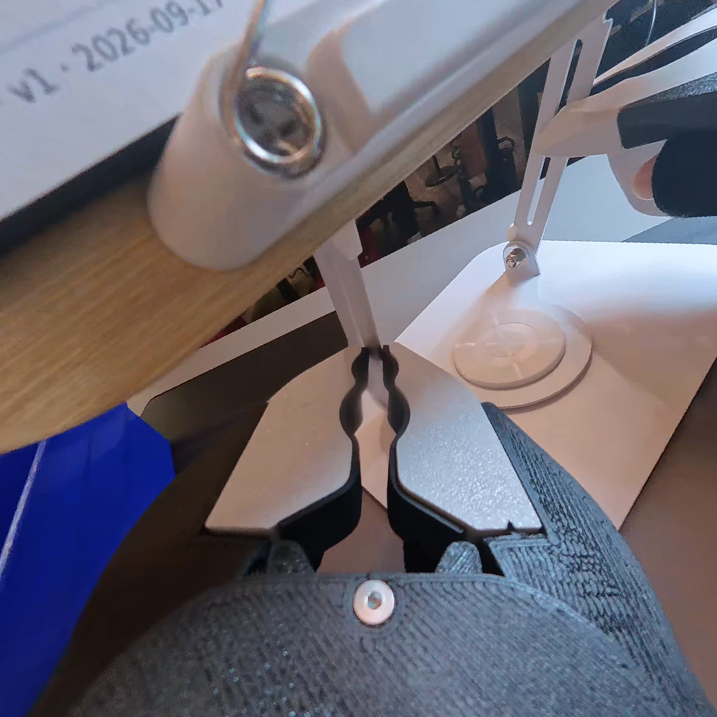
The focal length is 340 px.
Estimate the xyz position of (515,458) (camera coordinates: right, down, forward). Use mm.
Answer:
(37, 23, 76)

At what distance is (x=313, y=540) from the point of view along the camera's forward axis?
69mm

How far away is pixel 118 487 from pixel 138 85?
0.693 feet

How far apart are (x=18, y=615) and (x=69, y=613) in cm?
1.7

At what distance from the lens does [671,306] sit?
0.566ft

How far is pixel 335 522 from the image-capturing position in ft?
0.231

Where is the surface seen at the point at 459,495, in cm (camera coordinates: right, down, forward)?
(2.1, 2.8, 6.8)

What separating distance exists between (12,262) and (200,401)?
32.7cm

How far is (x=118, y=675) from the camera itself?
0.141ft

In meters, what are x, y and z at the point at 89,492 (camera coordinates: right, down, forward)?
(-0.130, 0.066, 0.171)

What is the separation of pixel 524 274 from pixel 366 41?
0.222m

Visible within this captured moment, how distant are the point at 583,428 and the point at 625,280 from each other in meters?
0.105

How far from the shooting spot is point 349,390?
3.94 inches

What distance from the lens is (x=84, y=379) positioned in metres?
0.050

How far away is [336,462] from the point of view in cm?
7.7

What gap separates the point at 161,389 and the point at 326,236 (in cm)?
41.3

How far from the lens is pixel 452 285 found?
26.6 centimetres

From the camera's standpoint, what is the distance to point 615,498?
129mm
